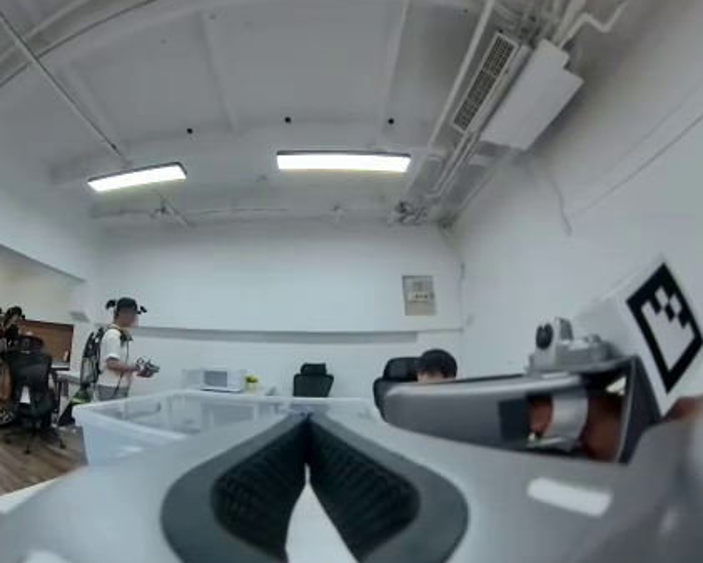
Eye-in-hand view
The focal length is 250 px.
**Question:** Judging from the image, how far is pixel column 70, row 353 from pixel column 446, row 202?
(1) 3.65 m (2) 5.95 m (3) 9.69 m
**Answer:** 2

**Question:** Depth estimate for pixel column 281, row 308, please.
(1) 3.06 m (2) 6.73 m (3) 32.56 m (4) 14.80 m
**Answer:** 1

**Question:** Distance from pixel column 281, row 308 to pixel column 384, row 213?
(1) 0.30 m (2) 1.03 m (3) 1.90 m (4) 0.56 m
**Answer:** 3

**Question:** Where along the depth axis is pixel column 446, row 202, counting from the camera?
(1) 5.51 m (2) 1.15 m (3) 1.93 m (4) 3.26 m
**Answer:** 4

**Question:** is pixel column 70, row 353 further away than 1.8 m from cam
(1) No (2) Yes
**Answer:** 2

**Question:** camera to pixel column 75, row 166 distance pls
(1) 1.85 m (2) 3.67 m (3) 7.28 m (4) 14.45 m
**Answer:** 1

